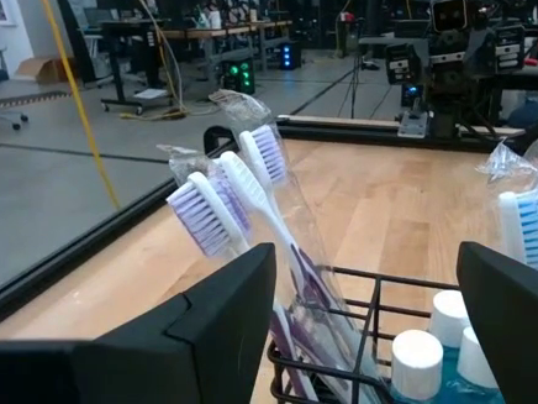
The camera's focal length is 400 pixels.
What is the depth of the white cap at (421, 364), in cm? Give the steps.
Real size ≈ 2.1 cm
Edges: (391, 363), (440, 366)
Size in the image = sqrt((440 - 391)^2 + (366 - 363)^2) = 49 px
Distance = focal length * real size / size in the image = 400 * 2.1 / 49 = 17.1 cm
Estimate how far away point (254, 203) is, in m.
0.176
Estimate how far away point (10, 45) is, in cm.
497.7
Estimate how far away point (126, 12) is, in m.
4.426
